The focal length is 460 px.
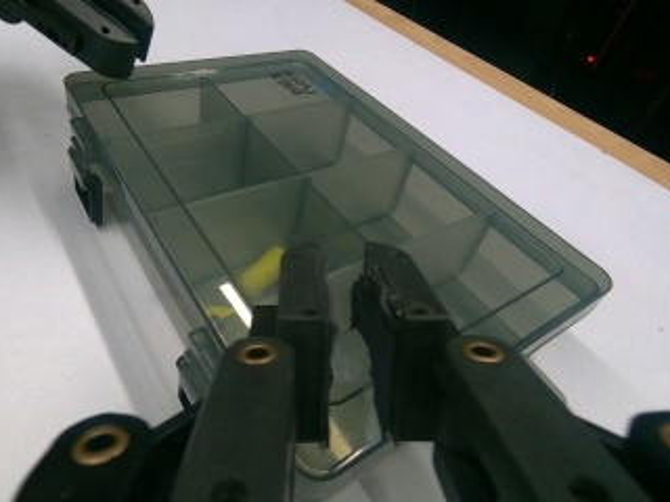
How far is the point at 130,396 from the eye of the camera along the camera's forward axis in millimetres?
145

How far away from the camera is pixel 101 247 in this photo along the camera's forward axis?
187 millimetres

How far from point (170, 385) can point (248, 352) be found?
9.7cm

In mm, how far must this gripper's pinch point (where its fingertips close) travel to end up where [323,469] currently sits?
43

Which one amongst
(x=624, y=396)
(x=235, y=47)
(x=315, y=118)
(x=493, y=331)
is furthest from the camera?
(x=235, y=47)

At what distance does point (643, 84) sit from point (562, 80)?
26.5 cm

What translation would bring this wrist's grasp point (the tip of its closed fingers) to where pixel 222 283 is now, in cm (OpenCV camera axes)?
(-3.2, 0.1, 1.3)

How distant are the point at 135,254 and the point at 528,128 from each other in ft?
0.977

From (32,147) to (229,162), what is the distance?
10.9 centimetres

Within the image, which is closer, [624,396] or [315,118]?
[624,396]

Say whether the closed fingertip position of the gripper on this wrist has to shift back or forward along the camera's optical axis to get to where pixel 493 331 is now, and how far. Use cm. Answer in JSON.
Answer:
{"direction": "forward", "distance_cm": 2.2}

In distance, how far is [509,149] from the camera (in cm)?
32.2

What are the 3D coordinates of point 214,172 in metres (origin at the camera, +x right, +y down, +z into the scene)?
(-0.057, -0.037, 0.212)

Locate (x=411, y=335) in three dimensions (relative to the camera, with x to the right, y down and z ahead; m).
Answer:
(0.012, 0.014, 0.076)

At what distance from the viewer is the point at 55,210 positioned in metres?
0.197

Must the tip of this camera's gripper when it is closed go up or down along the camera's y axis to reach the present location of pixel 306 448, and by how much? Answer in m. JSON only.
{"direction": "down", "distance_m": 0.028}

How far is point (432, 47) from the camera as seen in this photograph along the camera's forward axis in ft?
1.668

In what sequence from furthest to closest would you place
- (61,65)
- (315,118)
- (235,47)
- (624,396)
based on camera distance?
(235,47) → (61,65) → (315,118) → (624,396)

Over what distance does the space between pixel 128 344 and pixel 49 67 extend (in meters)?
0.229

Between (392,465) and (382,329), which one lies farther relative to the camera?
(392,465)

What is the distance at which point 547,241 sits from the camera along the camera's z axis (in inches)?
7.09

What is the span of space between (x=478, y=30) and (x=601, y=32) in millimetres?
601

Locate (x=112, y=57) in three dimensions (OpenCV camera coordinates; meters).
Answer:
(-0.088, -0.077, 0.174)

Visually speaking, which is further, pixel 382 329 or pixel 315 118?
pixel 315 118

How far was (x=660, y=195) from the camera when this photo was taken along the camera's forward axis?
317mm

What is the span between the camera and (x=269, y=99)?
250mm

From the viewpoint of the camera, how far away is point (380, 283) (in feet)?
0.293
